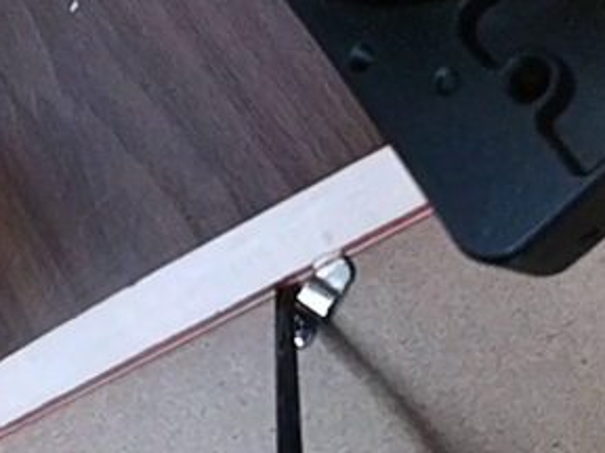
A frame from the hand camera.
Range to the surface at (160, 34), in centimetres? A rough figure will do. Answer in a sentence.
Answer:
Relative to the camera, the surface at (160, 34) sits at a depth of 21 cm.
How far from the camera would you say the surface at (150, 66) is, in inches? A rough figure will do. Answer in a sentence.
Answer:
In camera coordinates, the surface at (150, 66) has a depth of 8 in.
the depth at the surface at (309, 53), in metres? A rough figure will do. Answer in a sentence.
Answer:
From the lens, the surface at (309, 53) is about 0.19 m away.
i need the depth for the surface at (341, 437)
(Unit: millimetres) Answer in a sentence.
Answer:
The surface at (341, 437) appears at a camera distance of 154 mm.
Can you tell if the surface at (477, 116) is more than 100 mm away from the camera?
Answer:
No.
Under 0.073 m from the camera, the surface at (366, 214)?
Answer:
No.
